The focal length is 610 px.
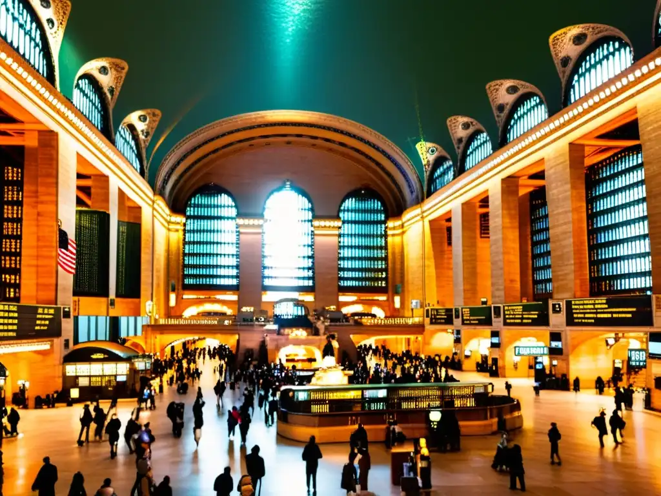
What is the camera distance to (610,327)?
75.9 ft

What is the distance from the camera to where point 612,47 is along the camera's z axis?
975 inches

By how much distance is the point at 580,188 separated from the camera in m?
26.5

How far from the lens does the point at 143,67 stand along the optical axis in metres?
30.8

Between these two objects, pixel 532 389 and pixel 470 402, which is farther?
pixel 532 389

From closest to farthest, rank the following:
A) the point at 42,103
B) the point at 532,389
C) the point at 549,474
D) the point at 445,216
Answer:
the point at 549,474 → the point at 42,103 → the point at 532,389 → the point at 445,216

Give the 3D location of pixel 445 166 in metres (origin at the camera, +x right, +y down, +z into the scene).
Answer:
(8.19, -5.79, 43.28)

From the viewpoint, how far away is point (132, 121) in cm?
3641

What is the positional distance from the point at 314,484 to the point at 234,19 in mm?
24459

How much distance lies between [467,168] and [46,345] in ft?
89.1

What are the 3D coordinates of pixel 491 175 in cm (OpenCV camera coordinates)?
(899, -405, 3381)

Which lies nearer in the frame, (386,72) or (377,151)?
(386,72)

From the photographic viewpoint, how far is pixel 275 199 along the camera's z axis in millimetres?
54594

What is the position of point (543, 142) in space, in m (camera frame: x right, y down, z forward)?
(9.99, -4.96, 28.44)

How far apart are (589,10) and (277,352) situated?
25.0 meters

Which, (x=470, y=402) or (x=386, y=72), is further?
(x=386, y=72)

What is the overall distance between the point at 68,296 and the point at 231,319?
19.1 metres

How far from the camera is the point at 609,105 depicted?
2356 cm

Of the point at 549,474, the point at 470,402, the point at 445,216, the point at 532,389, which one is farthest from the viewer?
the point at 445,216

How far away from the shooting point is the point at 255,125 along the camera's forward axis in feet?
156

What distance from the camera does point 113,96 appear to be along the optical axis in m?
31.1

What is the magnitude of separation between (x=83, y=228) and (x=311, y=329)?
16124 millimetres

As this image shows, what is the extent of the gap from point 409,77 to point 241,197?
77.2ft
